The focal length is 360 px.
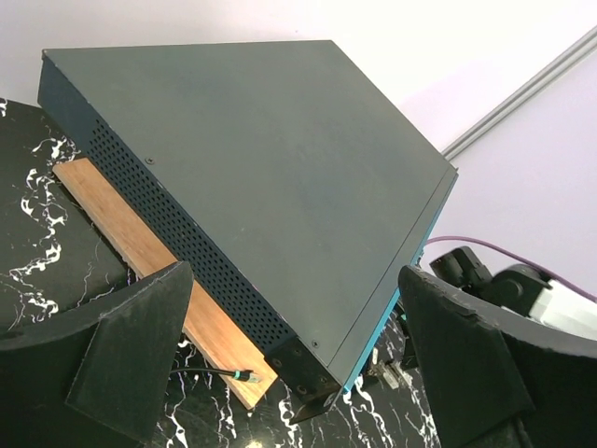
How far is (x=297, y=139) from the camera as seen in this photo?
34.4 centimetres

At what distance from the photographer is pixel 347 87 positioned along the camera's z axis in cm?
49.1

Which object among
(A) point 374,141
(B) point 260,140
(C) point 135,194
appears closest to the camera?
(C) point 135,194

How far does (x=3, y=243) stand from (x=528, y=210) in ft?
3.336

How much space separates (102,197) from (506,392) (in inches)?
22.48

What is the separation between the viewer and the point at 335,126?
405 millimetres

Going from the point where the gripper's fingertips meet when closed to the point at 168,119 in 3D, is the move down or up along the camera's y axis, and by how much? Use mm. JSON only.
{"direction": "up", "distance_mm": 96}

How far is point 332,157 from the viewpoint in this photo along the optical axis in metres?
0.363

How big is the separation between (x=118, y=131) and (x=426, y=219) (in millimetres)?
318

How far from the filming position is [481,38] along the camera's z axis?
717 mm

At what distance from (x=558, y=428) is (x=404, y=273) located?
0.087m

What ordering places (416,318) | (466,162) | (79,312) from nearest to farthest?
(79,312) < (416,318) < (466,162)

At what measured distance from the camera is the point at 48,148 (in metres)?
0.536

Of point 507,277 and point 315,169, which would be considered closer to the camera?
point 315,169

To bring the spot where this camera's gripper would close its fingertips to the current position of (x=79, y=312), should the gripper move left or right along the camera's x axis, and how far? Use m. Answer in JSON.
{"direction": "left", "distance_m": 0.054}

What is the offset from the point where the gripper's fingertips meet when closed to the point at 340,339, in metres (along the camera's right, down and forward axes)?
(0.029, 0.054, 0.088)

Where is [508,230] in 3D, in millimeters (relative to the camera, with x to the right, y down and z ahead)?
(525, 7, 906)

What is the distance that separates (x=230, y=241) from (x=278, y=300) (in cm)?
4.8

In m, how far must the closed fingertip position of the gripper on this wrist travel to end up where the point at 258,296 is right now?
0.081

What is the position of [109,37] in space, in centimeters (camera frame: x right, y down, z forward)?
(-26.9, -26.8, 50.8)

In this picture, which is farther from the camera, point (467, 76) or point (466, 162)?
point (466, 162)

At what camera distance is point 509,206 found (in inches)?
35.80

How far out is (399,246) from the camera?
1.128 ft

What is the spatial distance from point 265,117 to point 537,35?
750mm

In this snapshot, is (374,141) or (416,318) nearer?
(416,318)

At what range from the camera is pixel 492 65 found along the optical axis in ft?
2.614

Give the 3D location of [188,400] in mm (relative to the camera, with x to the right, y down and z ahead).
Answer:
(-141, 220, 458)
